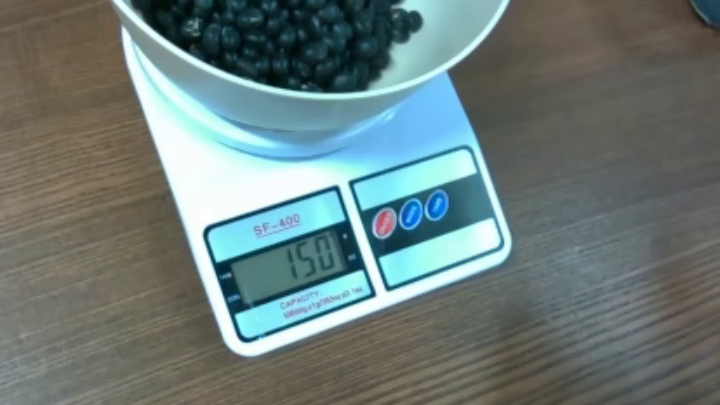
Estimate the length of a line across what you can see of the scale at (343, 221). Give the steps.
Real size ≈ 15.0 cm
Opposite edges: (174, 198), (458, 99)
Size in pixels = √((458 - 174)² + (198 - 99)²) = 301 px
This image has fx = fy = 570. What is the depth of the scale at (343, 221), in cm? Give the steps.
Depth = focal length × real size / size in pixels = 570 × 15.0 / 301 = 28.4 cm
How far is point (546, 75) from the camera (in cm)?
32.6
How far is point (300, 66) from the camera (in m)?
0.238
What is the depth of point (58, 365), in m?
0.254
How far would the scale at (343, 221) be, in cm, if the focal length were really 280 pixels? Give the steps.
Depth = focal length × real size / size in pixels = 280 × 15.0 / 301 = 14.0 cm
